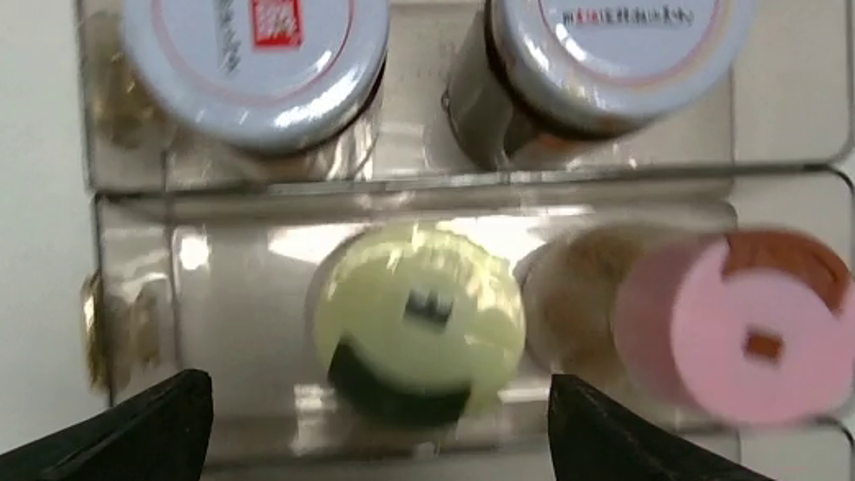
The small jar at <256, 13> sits 9 centimetres from the gripper's fingertips.
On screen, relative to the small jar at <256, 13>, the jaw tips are lower.
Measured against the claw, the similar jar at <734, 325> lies right.
